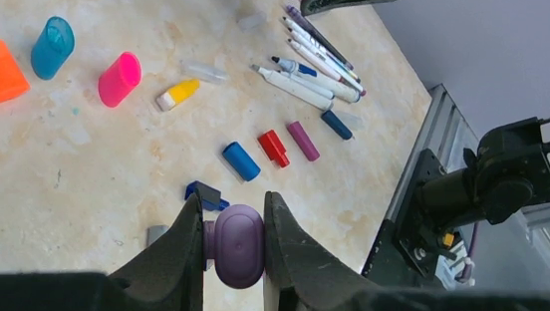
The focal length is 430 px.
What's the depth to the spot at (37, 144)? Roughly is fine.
24 cm
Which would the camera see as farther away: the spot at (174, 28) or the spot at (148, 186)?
the spot at (174, 28)
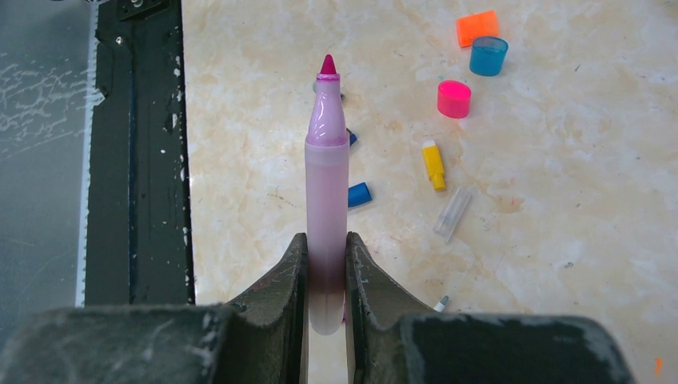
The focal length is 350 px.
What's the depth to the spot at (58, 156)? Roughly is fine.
39 cm
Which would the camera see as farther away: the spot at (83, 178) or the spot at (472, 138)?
the spot at (83, 178)
